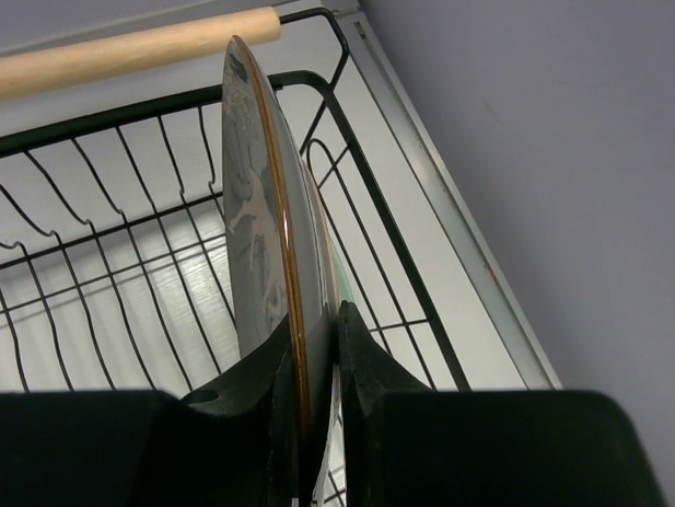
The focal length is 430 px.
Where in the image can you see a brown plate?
[253,210]

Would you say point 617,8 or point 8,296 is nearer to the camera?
point 617,8

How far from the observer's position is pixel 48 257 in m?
0.375

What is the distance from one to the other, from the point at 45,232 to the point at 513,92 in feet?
1.434

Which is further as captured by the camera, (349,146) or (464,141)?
(464,141)

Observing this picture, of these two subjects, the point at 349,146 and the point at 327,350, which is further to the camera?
the point at 349,146

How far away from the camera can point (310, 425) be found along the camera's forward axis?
10.7cm

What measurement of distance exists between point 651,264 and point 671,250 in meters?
0.022

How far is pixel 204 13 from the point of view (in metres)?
0.469

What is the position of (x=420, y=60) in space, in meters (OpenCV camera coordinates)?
(0.093, -0.215, 0.482)

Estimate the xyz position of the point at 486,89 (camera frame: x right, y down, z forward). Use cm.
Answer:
(14.5, -16.0, 42.0)

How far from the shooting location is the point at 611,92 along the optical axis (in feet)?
1.034

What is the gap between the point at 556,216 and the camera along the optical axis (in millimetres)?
407

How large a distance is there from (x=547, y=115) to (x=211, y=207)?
0.315 meters

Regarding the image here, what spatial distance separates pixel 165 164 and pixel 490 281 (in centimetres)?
36.5

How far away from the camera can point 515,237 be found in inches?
18.31

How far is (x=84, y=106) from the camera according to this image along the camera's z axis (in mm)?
414

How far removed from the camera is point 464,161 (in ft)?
1.603
